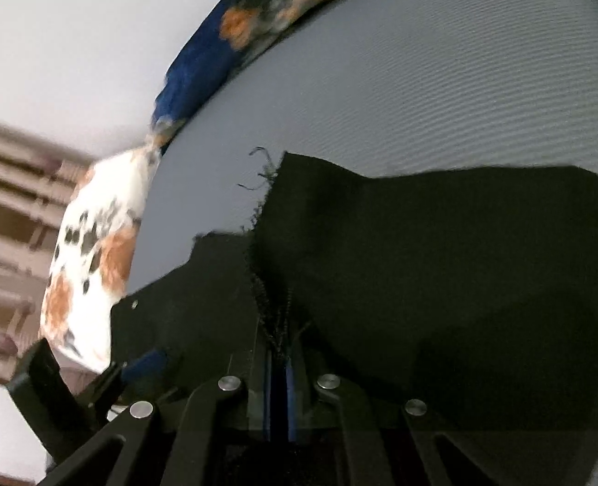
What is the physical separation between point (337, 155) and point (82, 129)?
98.0 centimetres

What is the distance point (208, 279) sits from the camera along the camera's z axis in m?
0.27

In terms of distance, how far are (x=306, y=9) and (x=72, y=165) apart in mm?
1009

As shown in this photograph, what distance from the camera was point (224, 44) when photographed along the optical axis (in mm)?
372

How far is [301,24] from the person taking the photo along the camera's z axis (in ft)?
1.09

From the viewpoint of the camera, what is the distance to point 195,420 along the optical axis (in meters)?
0.06

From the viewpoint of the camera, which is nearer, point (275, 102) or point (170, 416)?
point (170, 416)

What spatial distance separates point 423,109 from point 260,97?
24.4 cm

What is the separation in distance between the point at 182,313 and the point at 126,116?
29.46 inches

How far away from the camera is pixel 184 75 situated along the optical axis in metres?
0.44

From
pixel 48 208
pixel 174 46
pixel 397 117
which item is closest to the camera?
pixel 397 117

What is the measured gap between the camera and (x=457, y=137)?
5.87 inches

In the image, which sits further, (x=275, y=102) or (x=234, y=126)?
(x=234, y=126)

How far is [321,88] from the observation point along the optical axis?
0.847 feet

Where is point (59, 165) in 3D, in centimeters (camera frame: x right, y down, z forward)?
(-89.6, -31.2, 76.8)

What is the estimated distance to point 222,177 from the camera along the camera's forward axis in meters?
0.35

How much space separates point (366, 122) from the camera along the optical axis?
0.20m

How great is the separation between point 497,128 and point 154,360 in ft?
1.16

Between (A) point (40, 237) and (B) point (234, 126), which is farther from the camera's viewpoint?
(A) point (40, 237)

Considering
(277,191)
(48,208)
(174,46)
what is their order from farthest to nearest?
1. (48,208)
2. (174,46)
3. (277,191)

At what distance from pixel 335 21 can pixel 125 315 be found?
52.1 centimetres

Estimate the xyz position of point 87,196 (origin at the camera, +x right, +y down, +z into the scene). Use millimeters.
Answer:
(-628, -148, 672)

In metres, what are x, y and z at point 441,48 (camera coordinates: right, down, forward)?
(0.117, -0.154, 0.166)
